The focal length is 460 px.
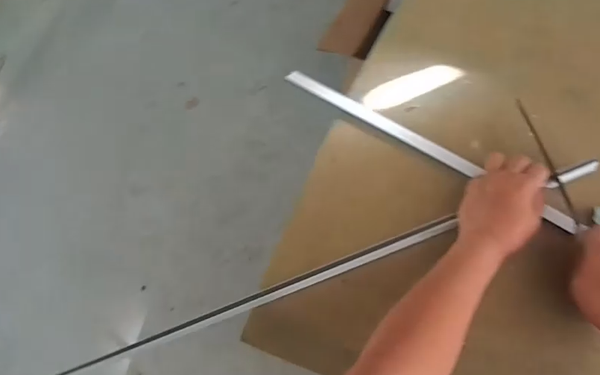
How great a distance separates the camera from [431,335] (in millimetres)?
321

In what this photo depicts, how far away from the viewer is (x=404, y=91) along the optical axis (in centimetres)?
60.0

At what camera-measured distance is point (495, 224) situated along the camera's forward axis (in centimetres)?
41.9

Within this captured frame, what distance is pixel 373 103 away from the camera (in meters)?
0.610

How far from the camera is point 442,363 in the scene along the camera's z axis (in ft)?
1.033

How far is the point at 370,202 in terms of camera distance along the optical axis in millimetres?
533

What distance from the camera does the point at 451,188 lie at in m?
0.520

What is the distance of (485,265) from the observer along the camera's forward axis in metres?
0.392

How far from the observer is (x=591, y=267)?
0.362 m
